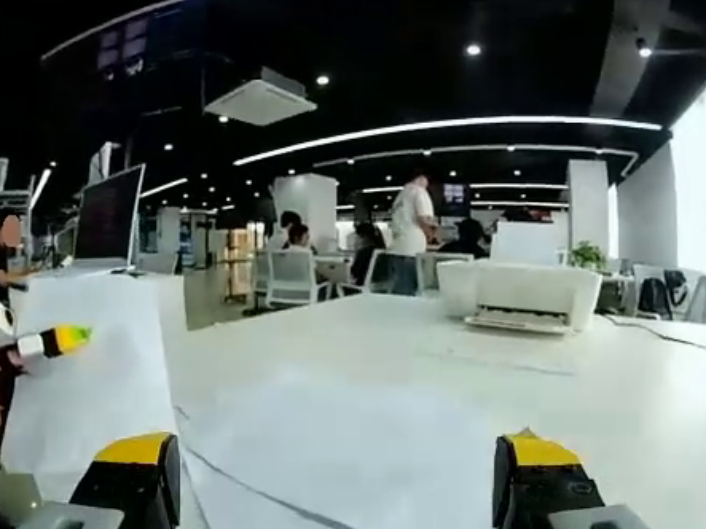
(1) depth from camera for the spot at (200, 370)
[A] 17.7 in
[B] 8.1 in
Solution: [A]
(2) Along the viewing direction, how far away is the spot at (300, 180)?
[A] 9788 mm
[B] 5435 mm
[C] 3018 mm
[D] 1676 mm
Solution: [B]
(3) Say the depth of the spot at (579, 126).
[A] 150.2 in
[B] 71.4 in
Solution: [A]
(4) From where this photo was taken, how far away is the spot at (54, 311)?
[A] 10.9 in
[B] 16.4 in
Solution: [A]
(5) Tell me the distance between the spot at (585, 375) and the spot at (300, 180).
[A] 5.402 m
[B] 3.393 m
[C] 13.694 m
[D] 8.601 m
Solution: [A]
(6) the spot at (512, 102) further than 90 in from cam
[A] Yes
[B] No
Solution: [A]
